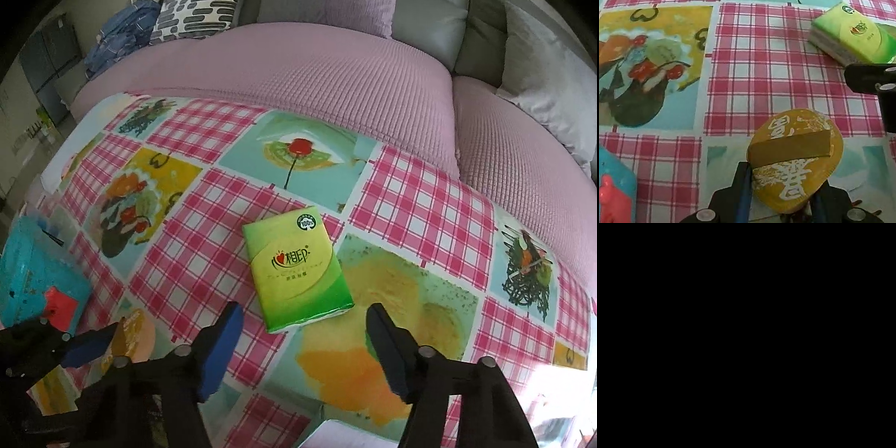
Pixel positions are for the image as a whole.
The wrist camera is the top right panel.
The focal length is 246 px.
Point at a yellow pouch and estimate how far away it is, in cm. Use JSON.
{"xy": [797, 163], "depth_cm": 10.1}
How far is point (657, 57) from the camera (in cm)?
16.3
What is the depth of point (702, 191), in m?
0.125
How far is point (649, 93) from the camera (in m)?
0.148
